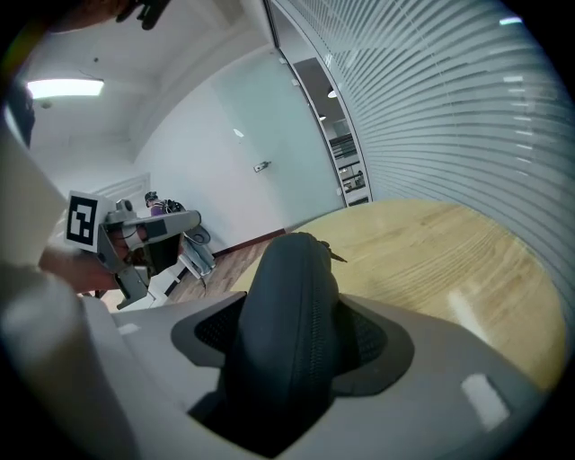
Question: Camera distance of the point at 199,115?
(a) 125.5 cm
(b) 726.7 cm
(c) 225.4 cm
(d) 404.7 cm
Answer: a

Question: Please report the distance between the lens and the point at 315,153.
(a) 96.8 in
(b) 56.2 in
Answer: b

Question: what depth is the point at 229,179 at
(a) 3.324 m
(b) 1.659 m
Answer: b

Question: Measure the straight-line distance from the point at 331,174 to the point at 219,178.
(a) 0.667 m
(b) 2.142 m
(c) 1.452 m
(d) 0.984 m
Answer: c

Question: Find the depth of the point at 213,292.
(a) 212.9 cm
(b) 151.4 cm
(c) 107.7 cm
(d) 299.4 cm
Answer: b

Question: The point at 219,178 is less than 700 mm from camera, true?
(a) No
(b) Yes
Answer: a

